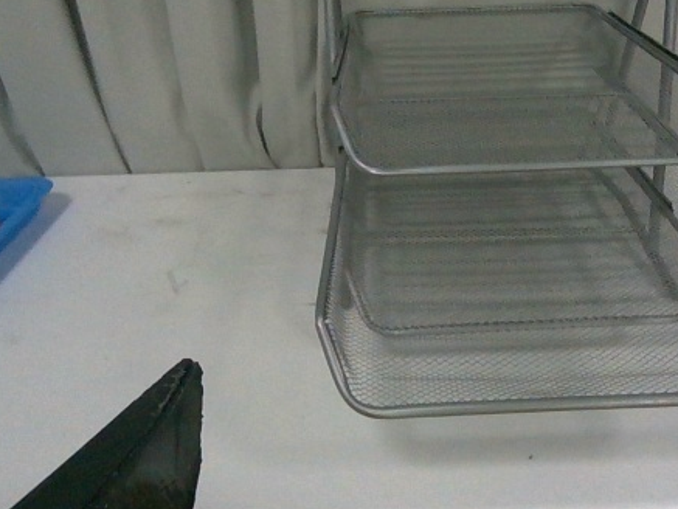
Question: What's the distance from my viewpoint to the spot at pixel (258, 416)? Measure in m. Round it.
Answer: 0.45 m

Question: Next: depth of the spot at pixel (208, 155) minus depth of the spot at pixel (186, 10). Measure in m. Round it.
Answer: 0.11 m

Question: Estimate the true distance between the spot at pixel (210, 16) and the spot at pixel (208, 155). Measure in m. Round it.
Answer: 0.17 m

Question: Now find how far the spot at pixel (258, 416) is from the spot at pixel (300, 497). Measure in m. Round it.
Answer: 0.07 m

Question: Report the depth value at the spot at pixel (210, 16). Measure in m. Round it.
Answer: 0.64 m

Question: Order the spot at pixel (70, 402) and the spot at pixel (300, 497) by distance to the camera: which is closest?
Answer: the spot at pixel (300, 497)

Question: Between the spot at pixel (86, 368) and the spot at pixel (186, 10), how far is it? Measure in m. Round it.
Answer: 0.37 m

Question: Depth reading at the spot at pixel (86, 368)? Measure in m. Round it.
Answer: 0.51 m

